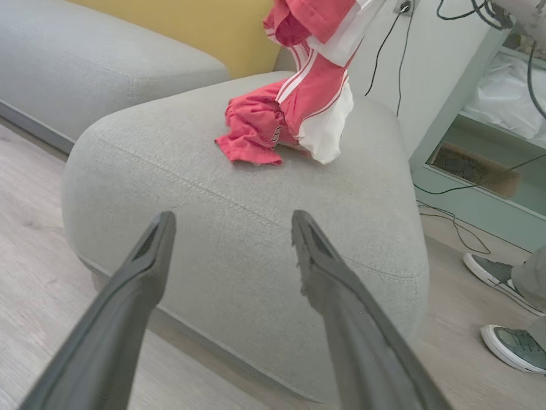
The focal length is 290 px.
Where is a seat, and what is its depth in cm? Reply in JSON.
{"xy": [218, 205], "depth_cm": 36.3}
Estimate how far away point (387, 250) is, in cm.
35.2
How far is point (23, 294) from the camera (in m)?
0.519
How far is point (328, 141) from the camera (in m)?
0.404
